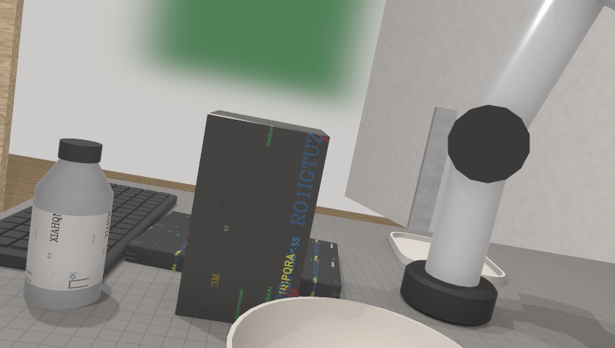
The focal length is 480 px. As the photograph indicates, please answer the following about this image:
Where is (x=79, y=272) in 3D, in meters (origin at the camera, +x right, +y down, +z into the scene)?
(-0.173, 0.075, 0.363)

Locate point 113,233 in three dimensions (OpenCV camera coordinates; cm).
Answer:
(-20.1, 6.1, 49.7)

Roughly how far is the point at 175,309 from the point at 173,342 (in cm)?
5.2

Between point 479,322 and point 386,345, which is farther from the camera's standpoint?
point 479,322

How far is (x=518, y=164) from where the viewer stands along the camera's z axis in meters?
0.449

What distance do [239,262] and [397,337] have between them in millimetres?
133

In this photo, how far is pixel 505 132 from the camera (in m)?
0.449

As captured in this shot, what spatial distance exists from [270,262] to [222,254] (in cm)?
3.9

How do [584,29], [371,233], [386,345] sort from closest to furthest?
[386,345] → [584,29] → [371,233]

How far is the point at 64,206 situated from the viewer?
1.141 ft

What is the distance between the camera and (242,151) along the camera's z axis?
36.8cm

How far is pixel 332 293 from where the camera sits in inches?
18.54

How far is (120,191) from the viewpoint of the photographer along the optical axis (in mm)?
658

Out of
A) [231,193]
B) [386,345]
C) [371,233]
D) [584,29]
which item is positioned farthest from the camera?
[371,233]

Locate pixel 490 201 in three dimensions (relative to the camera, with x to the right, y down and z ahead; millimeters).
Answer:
(182, 28, 475)

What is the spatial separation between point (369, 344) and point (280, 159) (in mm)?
153

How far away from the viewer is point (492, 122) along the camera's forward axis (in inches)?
17.80

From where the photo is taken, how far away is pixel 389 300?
0.506 metres

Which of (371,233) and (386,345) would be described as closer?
(386,345)

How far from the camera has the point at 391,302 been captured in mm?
501

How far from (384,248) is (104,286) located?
0.405m
